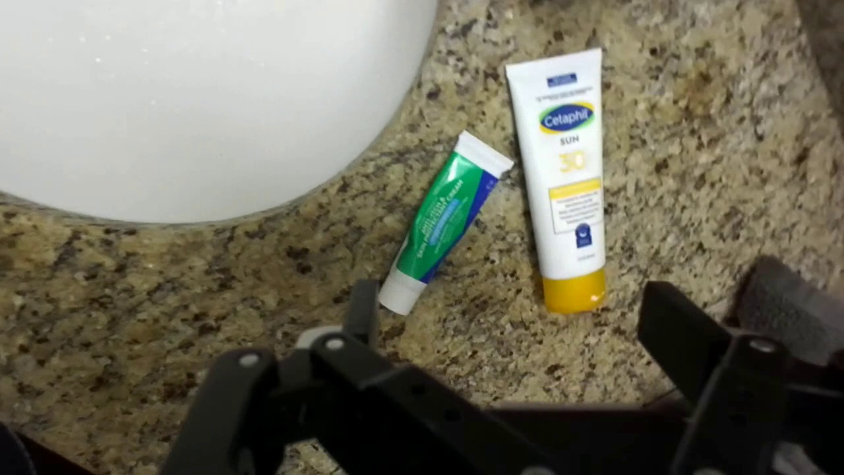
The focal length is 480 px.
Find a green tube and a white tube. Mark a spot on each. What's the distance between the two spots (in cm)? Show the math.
Green tube: pixel (444, 225), depth ≈ 29.3 cm
White tube: pixel (563, 181), depth ≈ 29.3 cm
Offset across the image ≈ 7.7 cm
Depth offset = 29.3 - 29.3 = 0.0 cm
Total distance = √(offset across the image² + depth offset²) = √(7.7² + 0.0²) = 7.7 cm
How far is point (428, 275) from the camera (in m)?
0.295
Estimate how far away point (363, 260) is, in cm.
30.6
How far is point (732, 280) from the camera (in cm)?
37.7
